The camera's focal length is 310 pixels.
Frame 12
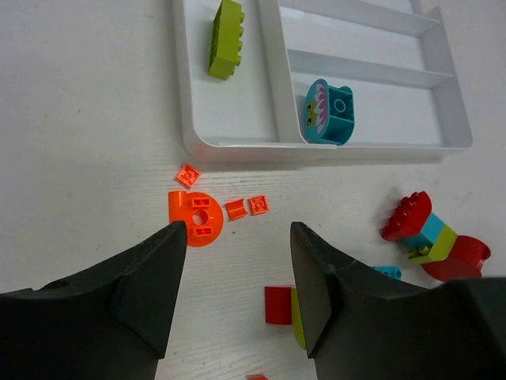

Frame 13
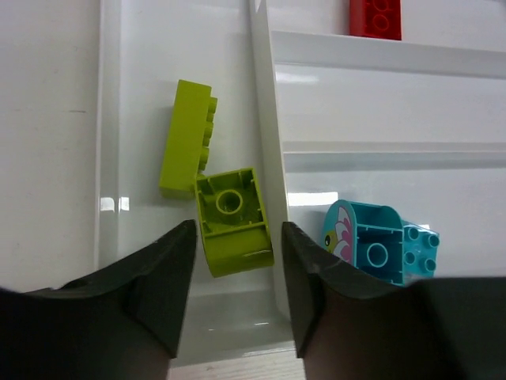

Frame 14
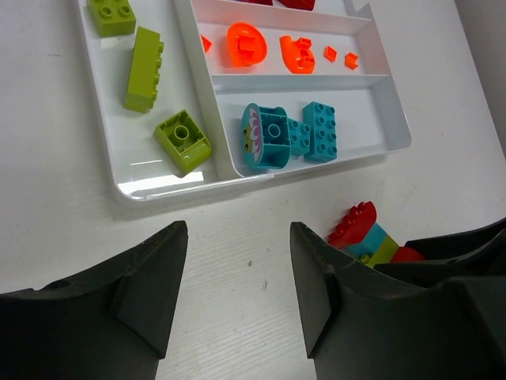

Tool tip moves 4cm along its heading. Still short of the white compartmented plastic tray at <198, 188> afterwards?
yes
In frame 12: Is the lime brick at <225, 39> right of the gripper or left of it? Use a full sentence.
To center on the lime brick at <225, 39>, the arm must translate left.
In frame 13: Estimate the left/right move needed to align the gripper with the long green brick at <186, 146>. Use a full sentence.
In the left-right direction, the long green brick at <186, 146> is displaced from the claw by 3cm to the left.
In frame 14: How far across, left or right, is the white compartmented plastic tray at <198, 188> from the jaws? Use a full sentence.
With respect to the gripper tips, the lateral displacement of the white compartmented plastic tray at <198, 188> is 4cm to the left.
